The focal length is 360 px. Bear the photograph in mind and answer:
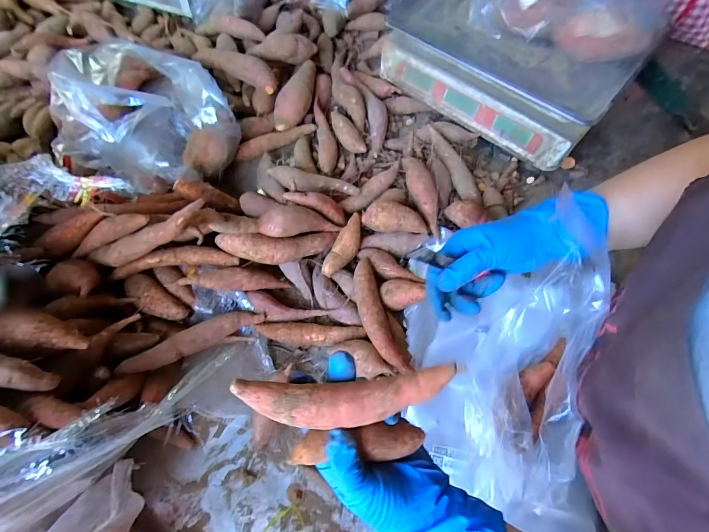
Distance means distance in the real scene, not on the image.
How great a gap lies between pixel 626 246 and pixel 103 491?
553 millimetres

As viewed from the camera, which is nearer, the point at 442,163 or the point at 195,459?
the point at 195,459

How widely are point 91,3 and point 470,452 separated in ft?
3.481

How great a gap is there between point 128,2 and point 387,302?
83.1 cm

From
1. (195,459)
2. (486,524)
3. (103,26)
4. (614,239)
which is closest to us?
(486,524)

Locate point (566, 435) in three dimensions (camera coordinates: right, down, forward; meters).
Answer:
(0.191, 0.153, 0.328)

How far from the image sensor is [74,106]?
0.457m

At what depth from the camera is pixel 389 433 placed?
275 millimetres

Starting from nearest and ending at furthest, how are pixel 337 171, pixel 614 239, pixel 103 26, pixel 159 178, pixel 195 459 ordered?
1. pixel 614 239
2. pixel 195 459
3. pixel 159 178
4. pixel 337 171
5. pixel 103 26

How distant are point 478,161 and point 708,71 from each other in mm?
445

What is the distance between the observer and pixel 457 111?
561 mm

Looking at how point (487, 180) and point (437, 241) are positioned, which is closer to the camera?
point (437, 241)

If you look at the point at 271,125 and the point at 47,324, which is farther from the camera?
the point at 271,125

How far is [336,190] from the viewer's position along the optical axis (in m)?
0.520

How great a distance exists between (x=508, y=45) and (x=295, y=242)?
0.406 meters

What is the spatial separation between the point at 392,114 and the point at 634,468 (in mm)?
547

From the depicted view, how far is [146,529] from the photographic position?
397 millimetres

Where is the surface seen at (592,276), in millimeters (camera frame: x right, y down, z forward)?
(215, 9, 329)

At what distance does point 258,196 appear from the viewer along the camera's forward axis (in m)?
0.525

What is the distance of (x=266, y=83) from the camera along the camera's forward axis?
1.792 ft

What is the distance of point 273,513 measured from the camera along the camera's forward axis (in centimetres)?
40.8

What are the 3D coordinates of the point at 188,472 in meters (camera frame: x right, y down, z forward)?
(-0.195, 0.243, 0.427)

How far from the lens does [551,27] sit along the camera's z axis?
0.459 m
